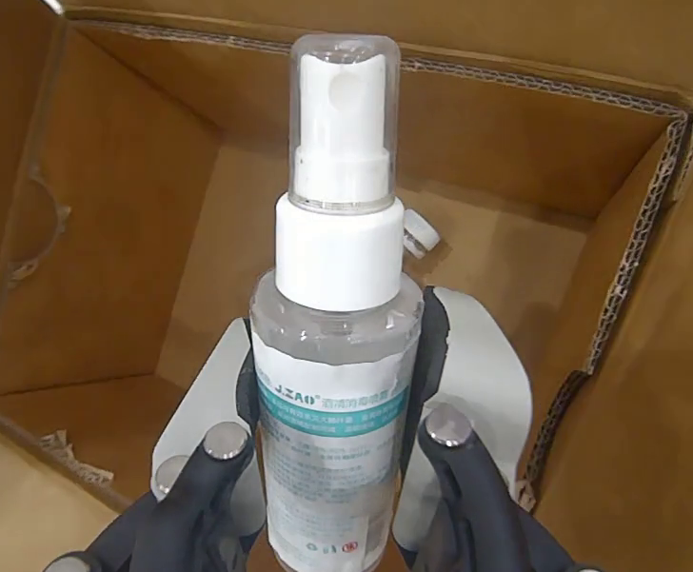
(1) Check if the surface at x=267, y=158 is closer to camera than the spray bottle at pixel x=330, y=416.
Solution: No
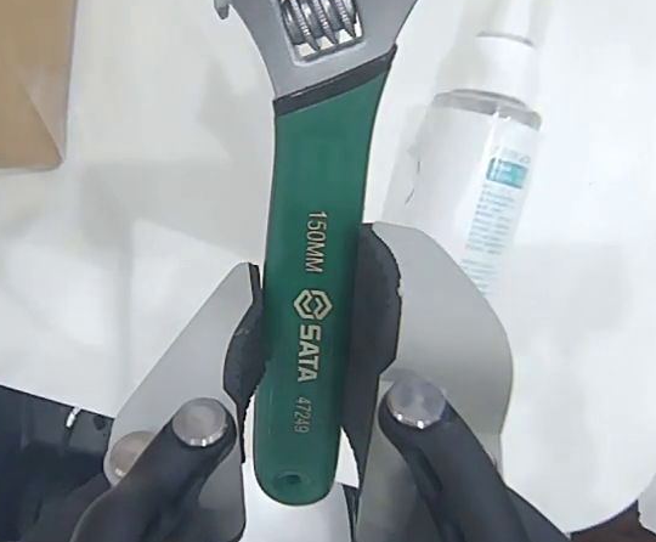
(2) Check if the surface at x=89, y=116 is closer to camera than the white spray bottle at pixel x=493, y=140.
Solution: No
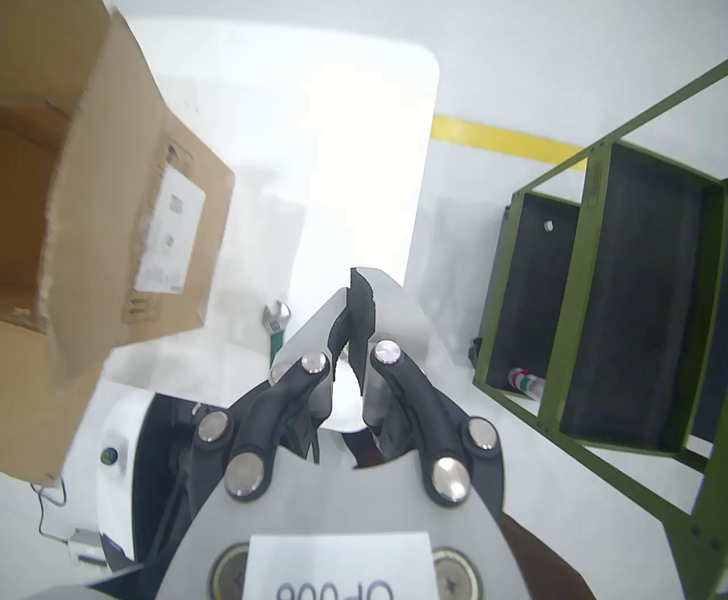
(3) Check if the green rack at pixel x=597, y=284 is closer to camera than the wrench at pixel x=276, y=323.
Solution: No
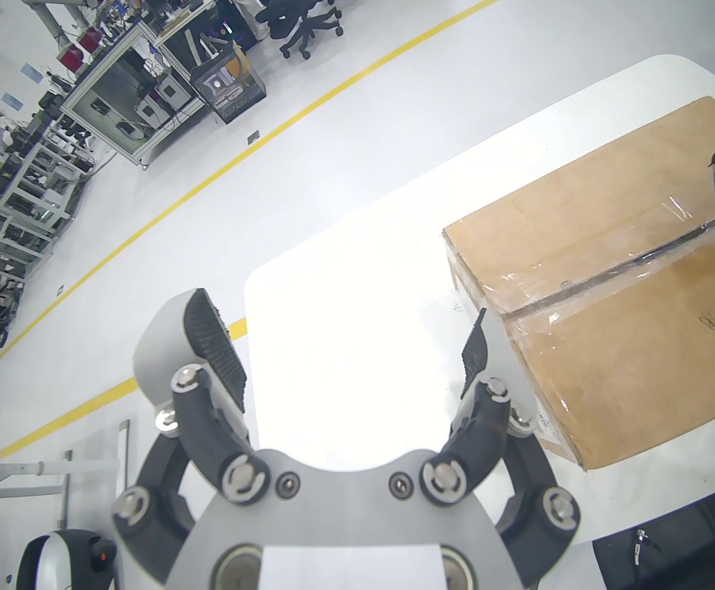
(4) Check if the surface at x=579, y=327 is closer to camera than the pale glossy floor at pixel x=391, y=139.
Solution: Yes
